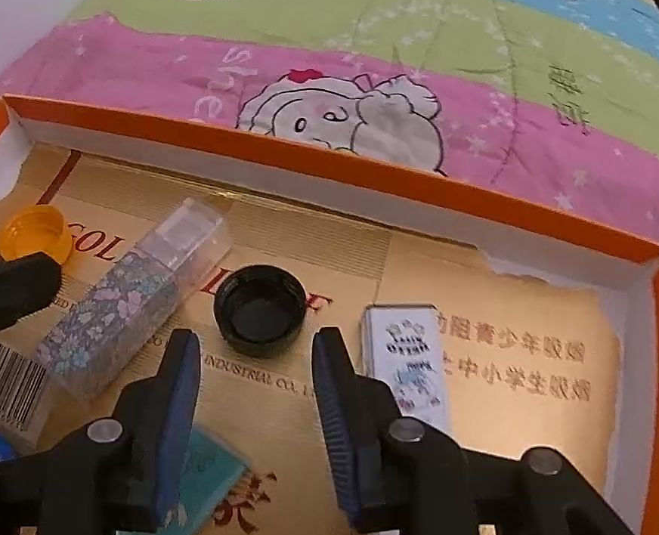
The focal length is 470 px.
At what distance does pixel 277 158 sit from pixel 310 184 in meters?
0.016

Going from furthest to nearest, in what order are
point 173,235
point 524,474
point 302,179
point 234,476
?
1. point 302,179
2. point 173,235
3. point 234,476
4. point 524,474

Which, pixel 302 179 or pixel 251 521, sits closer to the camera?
pixel 251 521

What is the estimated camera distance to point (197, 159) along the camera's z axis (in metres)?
0.175

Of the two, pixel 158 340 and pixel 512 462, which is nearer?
pixel 512 462

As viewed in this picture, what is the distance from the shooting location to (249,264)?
0.169m

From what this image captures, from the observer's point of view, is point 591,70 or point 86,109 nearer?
point 86,109

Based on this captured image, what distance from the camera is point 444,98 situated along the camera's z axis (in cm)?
22.3

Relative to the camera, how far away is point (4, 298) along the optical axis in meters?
0.110

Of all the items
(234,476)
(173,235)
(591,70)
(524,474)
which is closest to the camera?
(524,474)

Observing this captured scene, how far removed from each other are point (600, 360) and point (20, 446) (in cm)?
21.2

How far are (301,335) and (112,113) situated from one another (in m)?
0.115

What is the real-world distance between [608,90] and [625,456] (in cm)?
22.2

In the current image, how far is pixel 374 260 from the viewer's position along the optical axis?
173 millimetres

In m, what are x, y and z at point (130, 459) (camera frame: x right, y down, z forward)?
(-0.035, 0.036, 0.073)

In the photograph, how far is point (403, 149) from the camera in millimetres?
203

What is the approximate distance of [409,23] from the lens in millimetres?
259

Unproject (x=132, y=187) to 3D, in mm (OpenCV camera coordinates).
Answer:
(-83, -34, 183)

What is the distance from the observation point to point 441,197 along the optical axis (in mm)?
160

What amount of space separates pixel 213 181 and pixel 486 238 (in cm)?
11.1

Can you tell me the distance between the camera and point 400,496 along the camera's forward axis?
73 millimetres

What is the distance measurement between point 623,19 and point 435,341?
0.363 metres

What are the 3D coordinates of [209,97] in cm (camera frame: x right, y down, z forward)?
(-5.9, -8.5, 21.6)
